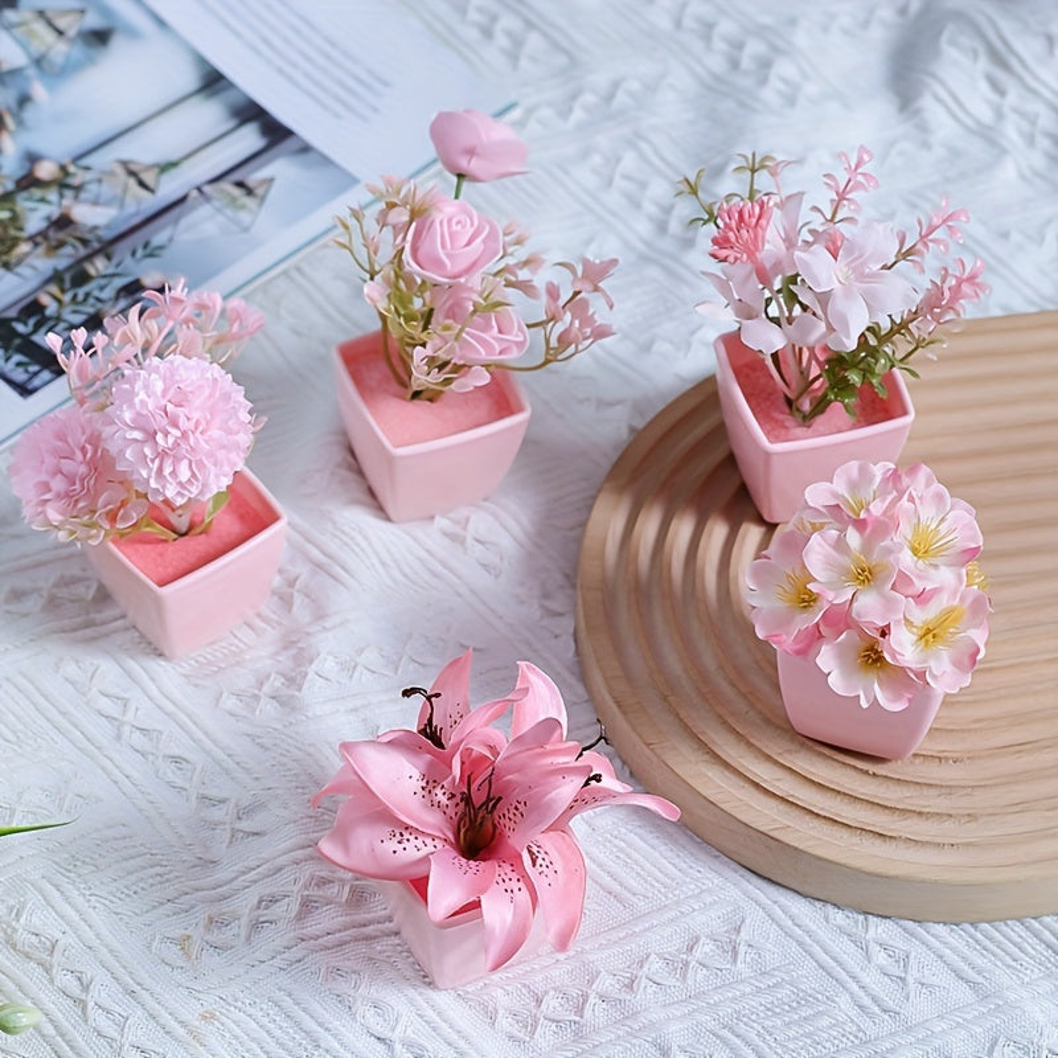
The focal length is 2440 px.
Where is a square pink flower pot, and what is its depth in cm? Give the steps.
Position in the image: (204, 583)
Opposite edges: (127, 612), (286, 523)
Size in the image = sqrt((286 - 127)**2 + (612 - 523)**2) = 182 px
Actual size ~ 6.1 cm
Depth = focal length * actual size / size in the image = 2440 * 6.1 / 182 = 81.8 cm
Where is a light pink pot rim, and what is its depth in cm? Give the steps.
Position in the image: (218, 558)
Opposite edges: (136, 579), (282, 511)
Size in the image = sqrt((282 - 136)**2 + (579 - 511)**2) = 161 px
Actual size ~ 5.3 cm
Depth = focal length * actual size / size in the image = 2440 * 5.3 / 161 = 80.3 cm
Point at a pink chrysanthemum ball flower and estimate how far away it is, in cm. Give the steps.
Position in the image: (179, 429)
Opposite edges: (111, 398), (245, 459)
Size in the image = sqrt((245 - 111)**2 + (459 - 398)**2) = 147 px
Actual size ~ 4.6 cm
Depth = focal length * actual size / size in the image = 2440 * 4.6 / 147 = 76.4 cm
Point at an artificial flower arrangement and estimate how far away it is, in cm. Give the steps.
Position in the image: (454, 328)
Opposite edges: (422, 515), (486, 118)
Size in the image = sqrt((486 - 422)**2 + (515 - 118)**2) = 402 px
Actual size ~ 13.6 cm
Depth = focal length * actual size / size in the image = 2440 * 13.6 / 402 = 82.5 cm
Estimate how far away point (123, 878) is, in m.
0.781
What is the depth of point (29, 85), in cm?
96.9
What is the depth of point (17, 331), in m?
0.906
